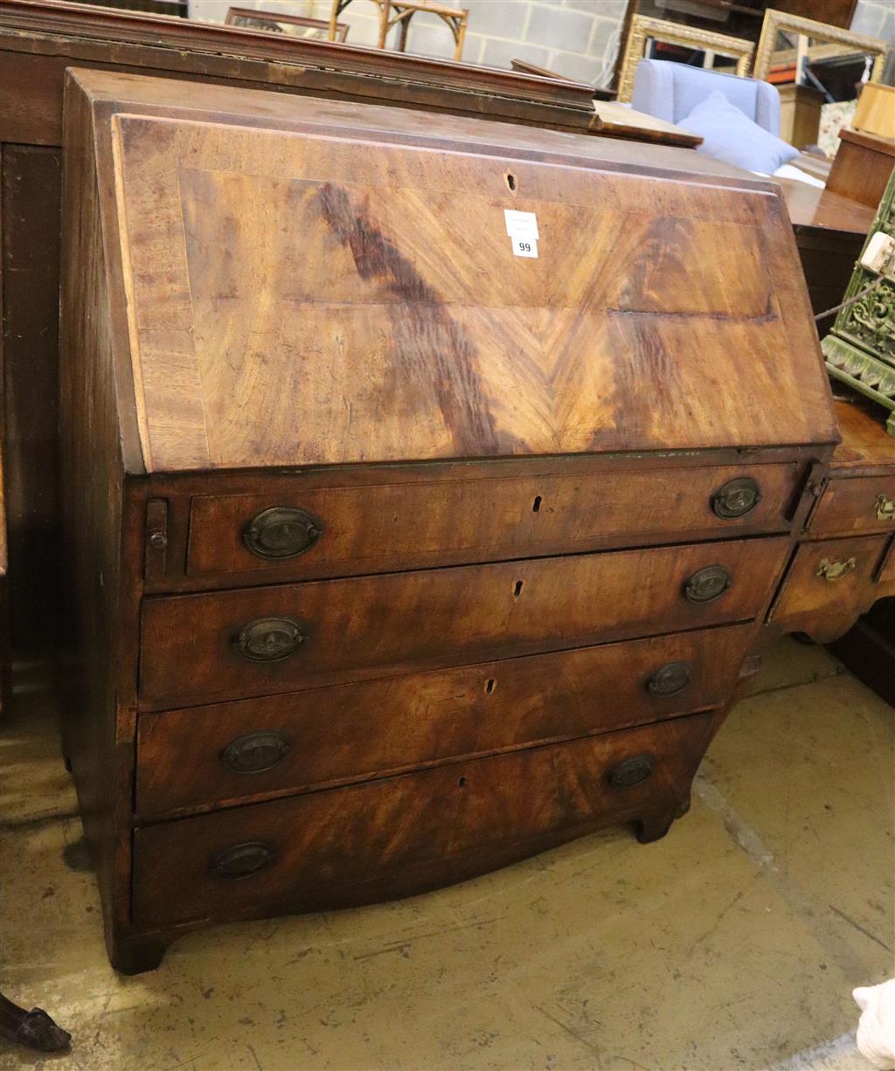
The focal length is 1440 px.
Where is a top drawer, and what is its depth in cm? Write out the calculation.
Position in the image: (474, 518)
Endpoints: (190, 540), (795, 493)
Apparent span = √((795 - 190)² + (540 - 493)²) = 607 px
True span ≈ 77.5 cm
Distance from the camera = focal length × true span / apparent span = 1440 × 77.5 / 607 = 183.9 cm
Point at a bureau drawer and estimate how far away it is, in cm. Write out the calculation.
Position in the image: (440, 618)
Endpoints: (145, 655), (777, 575)
Apparent span = √((777 - 145)² + (655 - 575)²) = 637 px
True span ≈ 84.6 cm
Distance from the camera = focal length × true span / apparent span = 1440 × 84.6 / 637 = 191.2 cm
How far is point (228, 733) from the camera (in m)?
1.881
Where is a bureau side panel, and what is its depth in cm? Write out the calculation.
Position in the image: (93, 508)
Endpoints: (79, 98), (105, 920)
Apparent span = √((105 - 79)² + (920 - 98)²) = 822 px
True span ≈ 110.2 cm
Distance from the camera = focal length × true span / apparent span = 1440 × 110.2 / 822 = 193.1 cm
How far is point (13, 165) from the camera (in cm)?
203.2
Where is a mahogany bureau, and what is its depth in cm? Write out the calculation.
Position in the image: (403, 488)
Endpoints: (152, 964), (551, 135)
Apparent span = √((551 - 152)² + (964 - 135)²) = 920 px
True span ≈ 120.1 cm
Distance from the camera = focal length × true span / apparent span = 1440 × 120.1 / 920 = 188.0 cm
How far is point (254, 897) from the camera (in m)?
2.095
